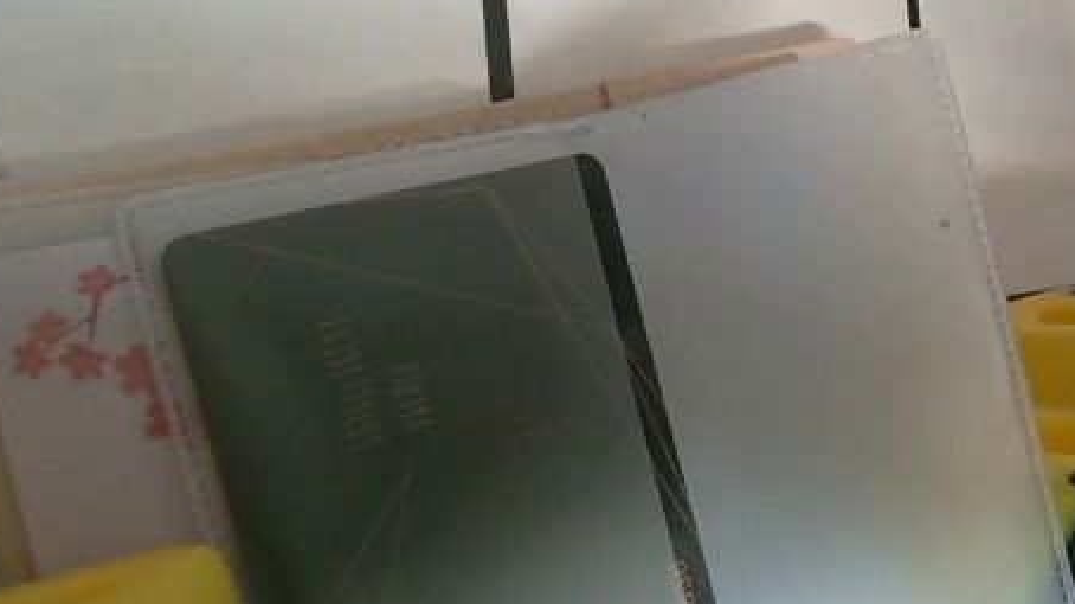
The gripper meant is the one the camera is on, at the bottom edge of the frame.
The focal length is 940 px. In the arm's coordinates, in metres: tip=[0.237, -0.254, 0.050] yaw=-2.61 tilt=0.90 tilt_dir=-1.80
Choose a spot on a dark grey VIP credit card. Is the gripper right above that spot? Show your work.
Dark grey VIP credit card: at (425, 486)
Going straight down, the gripper lands at: (549, 556)
Offset right in the picture: about -0.016 m
Offset up in the picture: about 0.009 m
Picture right, in the arm's axes = (cos(yaw), sin(yaw)) = (cos(-2.61), sin(-2.61)) = (-0.862, -0.507)
Picture up, in the arm's axes = (-sin(yaw), cos(yaw)) = (0.507, -0.862)
Move = offset right * picture right + offset up * picture up = -0.016 * (-0.862, -0.507) + 0.009 * (0.507, -0.862) = (0.018, 0.000) m
New position = tip + move = (0.237, -0.254) + (0.018, 0.000) = (0.255, -0.254) m
Distance to move = sqrt(0.018^2 + 0.000^2) = 0.018 m
Lined up (within 0.02 m)? 0.018 < 0.02, so yes
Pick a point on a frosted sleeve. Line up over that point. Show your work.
Frosted sleeve: at (848, 392)
Going straight down, the gripper lands at: (549, 556)
Offset right in the picture: about 0.033 m
Offset up in the picture: about 0.020 m
Picture right, in the arm's axes = (cos(yaw), sin(yaw)) = (cos(-2.61), sin(-2.61)) = (-0.862, -0.507)
Picture up, in the arm's axes = (-sin(yaw), cos(yaw)) = (0.507, -0.862)
Move = offset right * picture right + offset up * picture up = 0.033 * (-0.862, -0.507) + 0.020 * (0.507, -0.862) = (-0.018, -0.034) m
New position = tip + move = (0.237, -0.254) + (-0.018, -0.034) = (0.219, -0.288) m
Distance to move = sqrt((-0.018)^2 + (-0.034)^2) = 0.038 m
Already lined up (within 0.02 m)? 0.038 >= 0.02, so no
